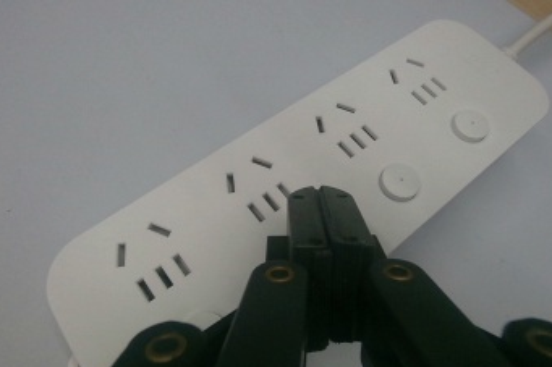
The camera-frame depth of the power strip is 12 cm.
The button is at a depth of 13 cm.
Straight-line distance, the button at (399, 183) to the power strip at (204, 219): 7 cm.
